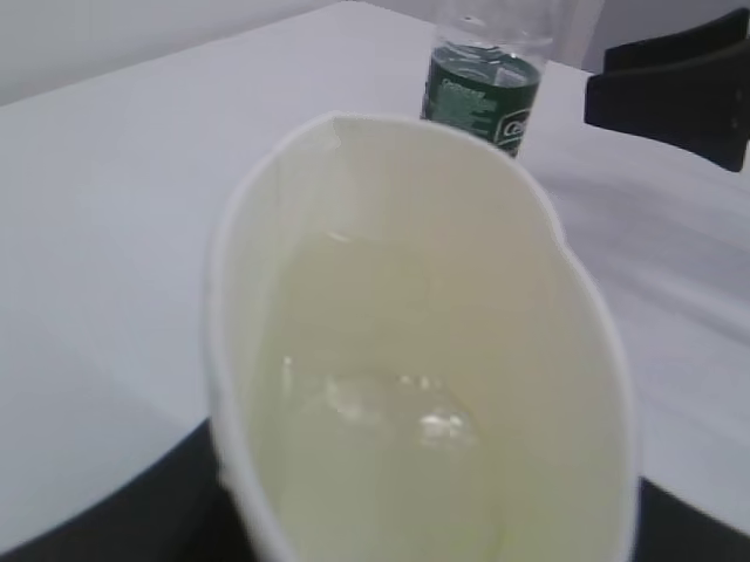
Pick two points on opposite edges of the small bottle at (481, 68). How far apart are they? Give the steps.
Actual span ≈ 5.8 cm
Opposite edges: (431, 59), (539, 79)
Span in the image = √((539 - 431)² + (79 - 59)²) = 110 px
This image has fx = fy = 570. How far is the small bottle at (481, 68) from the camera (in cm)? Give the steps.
Depth = focal length · actual span / span in the image = 570 · 5.8 / 110 = 30.1 cm
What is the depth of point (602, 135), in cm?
45.3
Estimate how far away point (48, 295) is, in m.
0.244
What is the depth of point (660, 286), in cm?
30.6
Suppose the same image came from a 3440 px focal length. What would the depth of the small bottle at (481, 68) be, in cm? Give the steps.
Depth = focal length · actual span / span in the image = 3440 · 5.8 / 110 = 181.4 cm
